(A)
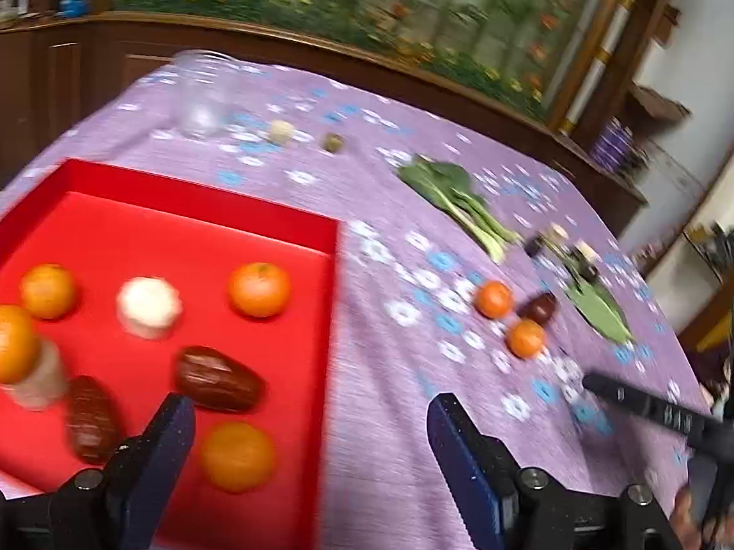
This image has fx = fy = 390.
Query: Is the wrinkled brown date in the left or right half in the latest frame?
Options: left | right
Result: left
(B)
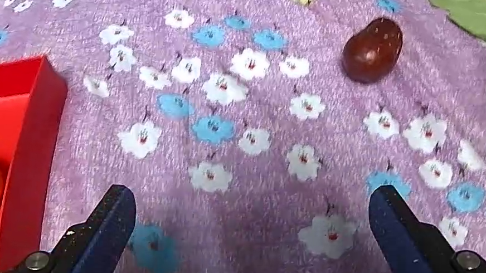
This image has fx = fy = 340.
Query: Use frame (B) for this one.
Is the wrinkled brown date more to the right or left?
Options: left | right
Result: right
